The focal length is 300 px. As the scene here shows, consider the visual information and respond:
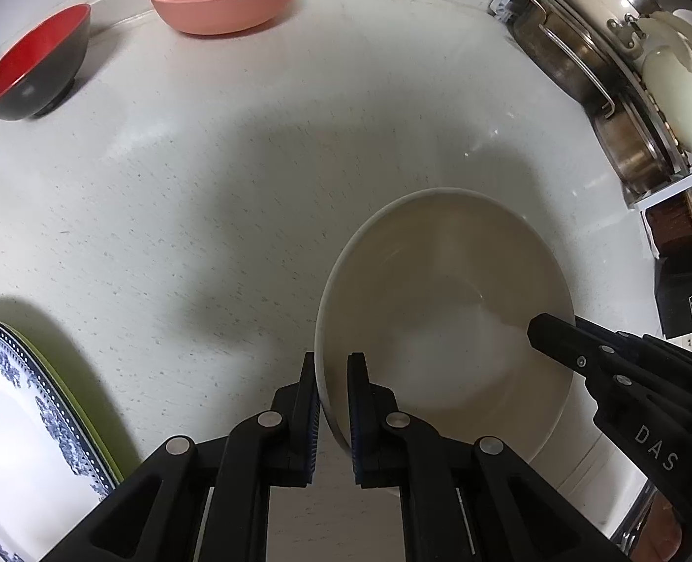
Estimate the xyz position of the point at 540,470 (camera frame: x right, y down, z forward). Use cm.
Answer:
(15.1, 14.4, 16.2)

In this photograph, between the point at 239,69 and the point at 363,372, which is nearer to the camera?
the point at 363,372

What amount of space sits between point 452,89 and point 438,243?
17.7 cm

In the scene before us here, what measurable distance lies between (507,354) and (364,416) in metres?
0.107

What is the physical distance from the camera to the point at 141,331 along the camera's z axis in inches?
4.93

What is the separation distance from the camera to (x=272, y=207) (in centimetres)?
15.6

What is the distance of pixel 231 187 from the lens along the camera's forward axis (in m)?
0.153

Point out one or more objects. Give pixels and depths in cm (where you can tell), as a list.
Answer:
- blue-and-white patterned plate (5, 442)
- green plate (79, 412)
- pale speckled stone counter (192, 206): 14.5 cm

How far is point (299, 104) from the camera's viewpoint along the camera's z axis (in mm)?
175

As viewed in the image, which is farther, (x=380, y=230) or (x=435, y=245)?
(x=435, y=245)

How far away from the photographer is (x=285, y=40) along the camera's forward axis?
189 millimetres

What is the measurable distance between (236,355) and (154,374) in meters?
0.045

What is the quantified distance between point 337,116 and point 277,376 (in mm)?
163

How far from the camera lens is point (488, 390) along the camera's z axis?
0.142 m

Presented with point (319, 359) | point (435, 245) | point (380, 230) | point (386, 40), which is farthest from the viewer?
point (386, 40)

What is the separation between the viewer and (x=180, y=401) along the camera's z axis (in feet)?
0.404

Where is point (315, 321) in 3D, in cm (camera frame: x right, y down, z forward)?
(-1.5, 2.0, 14.8)

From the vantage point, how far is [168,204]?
142mm
